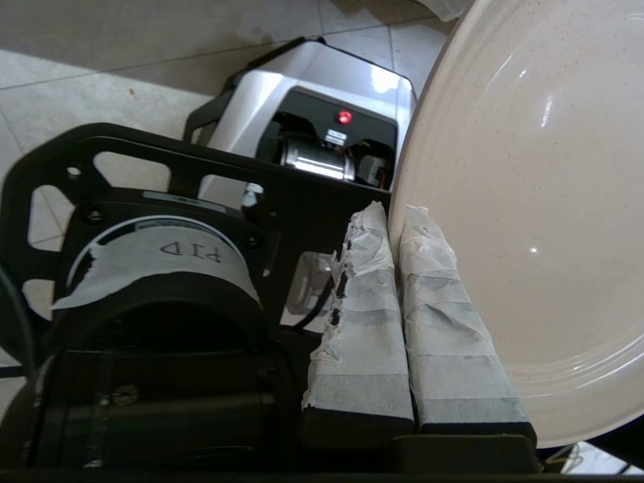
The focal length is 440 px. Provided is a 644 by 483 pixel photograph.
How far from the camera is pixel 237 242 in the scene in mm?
247

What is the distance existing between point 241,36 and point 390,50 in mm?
387

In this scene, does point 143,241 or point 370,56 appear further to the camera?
point 370,56

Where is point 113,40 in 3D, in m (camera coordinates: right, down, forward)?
(-0.441, -0.427, 0.962)

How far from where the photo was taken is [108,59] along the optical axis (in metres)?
0.973

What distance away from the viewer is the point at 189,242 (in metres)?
0.205

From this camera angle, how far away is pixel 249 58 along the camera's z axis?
1.051 metres

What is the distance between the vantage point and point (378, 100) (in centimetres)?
91.5

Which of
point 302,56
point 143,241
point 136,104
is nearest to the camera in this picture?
point 143,241

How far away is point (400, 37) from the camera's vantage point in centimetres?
114.0

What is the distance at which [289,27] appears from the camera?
1.056 m

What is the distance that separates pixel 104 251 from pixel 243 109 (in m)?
0.705

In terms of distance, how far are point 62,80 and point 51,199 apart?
26.7cm

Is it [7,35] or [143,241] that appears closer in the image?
[143,241]

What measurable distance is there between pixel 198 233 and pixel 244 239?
36mm

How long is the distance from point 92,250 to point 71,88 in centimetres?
93.5

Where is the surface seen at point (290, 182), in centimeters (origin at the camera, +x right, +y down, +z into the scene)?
(-1.8, -3.5, 26.2)

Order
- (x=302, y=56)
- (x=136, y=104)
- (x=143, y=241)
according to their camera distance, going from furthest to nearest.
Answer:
(x=136, y=104) → (x=302, y=56) → (x=143, y=241)

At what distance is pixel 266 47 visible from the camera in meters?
1.054

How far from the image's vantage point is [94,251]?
20.9 centimetres

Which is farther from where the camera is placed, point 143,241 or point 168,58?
point 168,58

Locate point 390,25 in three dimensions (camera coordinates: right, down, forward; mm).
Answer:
(178, -559, 1118)

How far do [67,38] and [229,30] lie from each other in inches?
12.93
